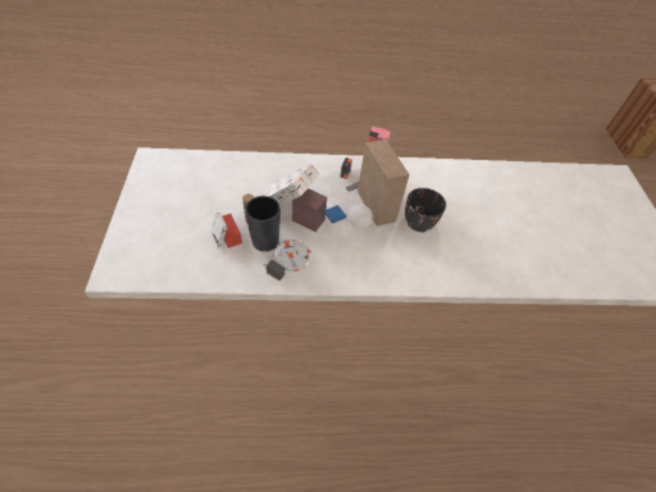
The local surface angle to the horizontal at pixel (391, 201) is 90°.
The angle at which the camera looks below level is 53°.
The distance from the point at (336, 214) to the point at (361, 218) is 3.7 inches.
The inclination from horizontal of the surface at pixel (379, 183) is 89°.
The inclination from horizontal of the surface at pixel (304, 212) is 89°.
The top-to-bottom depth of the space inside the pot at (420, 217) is 3.1 inches.
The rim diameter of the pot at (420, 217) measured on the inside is 4.0 inches.
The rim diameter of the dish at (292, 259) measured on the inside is 3.6 inches.
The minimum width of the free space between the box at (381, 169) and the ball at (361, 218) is 0.5 inches.
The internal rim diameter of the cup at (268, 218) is 3.0 inches.
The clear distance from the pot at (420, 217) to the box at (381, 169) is 0.6 inches.
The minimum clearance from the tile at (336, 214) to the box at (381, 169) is 2.7 inches.
